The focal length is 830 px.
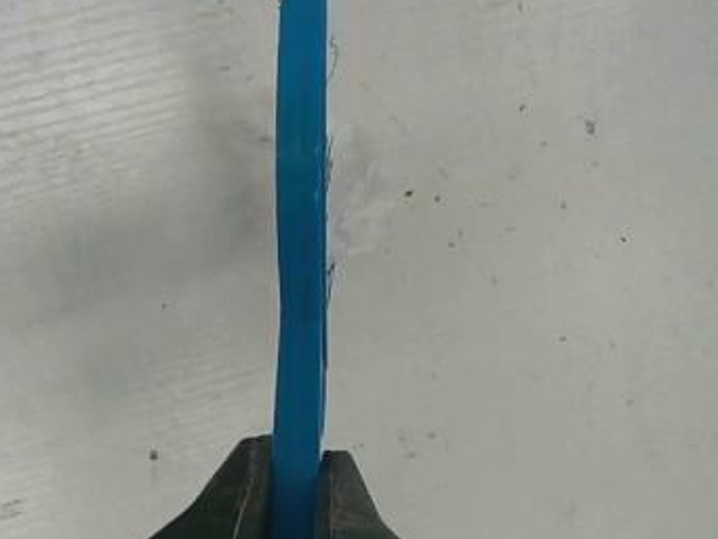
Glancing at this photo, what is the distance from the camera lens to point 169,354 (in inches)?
11.46

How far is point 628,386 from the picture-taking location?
0.35 m

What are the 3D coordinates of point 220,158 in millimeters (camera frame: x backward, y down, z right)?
(-290, -37, -48)

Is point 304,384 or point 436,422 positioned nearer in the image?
point 304,384

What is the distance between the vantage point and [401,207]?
1.017 feet

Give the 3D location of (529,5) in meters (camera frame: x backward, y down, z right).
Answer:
(-0.316, -0.095, 0.062)

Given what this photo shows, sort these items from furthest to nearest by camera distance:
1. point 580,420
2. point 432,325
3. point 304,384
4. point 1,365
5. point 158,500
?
point 580,420, point 432,325, point 158,500, point 1,365, point 304,384

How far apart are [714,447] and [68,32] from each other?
1.008 ft

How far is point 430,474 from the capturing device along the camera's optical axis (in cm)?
32.5

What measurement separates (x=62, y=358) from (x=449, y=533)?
0.17 meters

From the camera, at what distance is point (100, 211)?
28.0 centimetres

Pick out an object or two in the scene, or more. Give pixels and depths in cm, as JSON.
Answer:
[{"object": "brush", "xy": [300, 192], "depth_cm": 13.2}]

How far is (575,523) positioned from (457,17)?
209 millimetres

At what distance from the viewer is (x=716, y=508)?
36.7cm

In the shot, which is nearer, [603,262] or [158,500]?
[158,500]

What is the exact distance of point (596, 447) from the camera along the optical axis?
1.133 ft

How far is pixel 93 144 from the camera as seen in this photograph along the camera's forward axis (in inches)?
10.91

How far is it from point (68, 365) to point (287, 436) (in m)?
0.18
